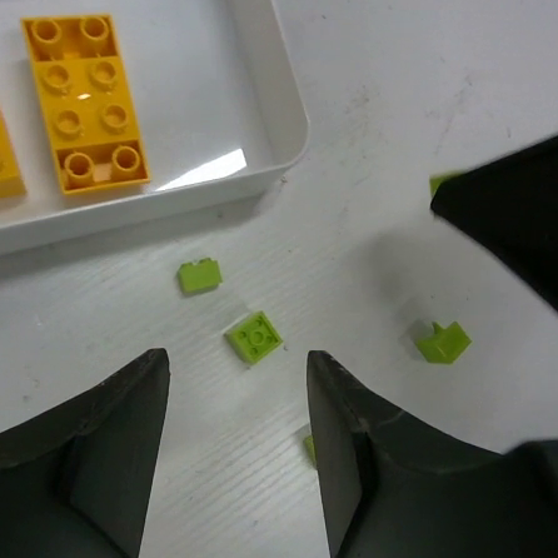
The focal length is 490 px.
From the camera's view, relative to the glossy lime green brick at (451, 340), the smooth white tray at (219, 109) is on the left.
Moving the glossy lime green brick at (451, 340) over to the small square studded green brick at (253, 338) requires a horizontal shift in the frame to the left.
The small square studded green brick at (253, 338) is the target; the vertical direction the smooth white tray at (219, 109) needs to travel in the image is down.
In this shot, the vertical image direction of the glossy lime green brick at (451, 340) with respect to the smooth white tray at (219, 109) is down.
